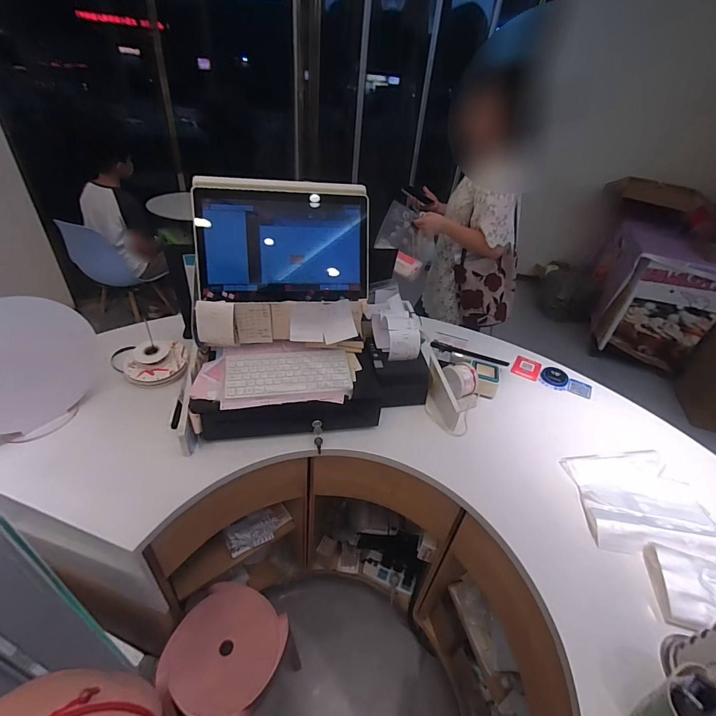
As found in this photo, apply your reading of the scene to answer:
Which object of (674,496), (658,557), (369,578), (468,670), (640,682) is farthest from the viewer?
(369,578)

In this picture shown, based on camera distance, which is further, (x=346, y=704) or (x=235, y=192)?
(x=346, y=704)

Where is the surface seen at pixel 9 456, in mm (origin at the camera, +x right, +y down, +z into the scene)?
(-832, 235, 889)

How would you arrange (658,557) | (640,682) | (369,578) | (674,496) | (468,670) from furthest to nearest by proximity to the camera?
1. (369,578)
2. (468,670)
3. (674,496)
4. (658,557)
5. (640,682)

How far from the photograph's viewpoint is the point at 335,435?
0.908 meters

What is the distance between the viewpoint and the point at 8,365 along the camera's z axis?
91.7 cm

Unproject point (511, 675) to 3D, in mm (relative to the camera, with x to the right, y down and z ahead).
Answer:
(353, 733, 862)

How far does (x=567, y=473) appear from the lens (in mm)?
860

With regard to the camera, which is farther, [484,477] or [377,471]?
[377,471]

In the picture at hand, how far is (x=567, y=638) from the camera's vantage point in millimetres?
600

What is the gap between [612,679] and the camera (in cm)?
56.6

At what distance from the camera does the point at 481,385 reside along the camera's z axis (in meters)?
1.087

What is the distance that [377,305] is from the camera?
1080mm

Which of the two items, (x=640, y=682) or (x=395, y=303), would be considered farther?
(x=395, y=303)

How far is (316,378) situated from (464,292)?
0.918 meters

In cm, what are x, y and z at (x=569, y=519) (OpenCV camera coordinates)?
(43.8, 33.6, 77.4)

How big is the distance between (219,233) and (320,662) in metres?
1.317

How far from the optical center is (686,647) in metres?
0.551

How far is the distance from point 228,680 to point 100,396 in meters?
0.755

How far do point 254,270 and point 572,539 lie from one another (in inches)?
34.35

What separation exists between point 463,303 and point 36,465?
1.505m

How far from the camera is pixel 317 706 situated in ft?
3.500

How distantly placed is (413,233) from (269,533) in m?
1.191
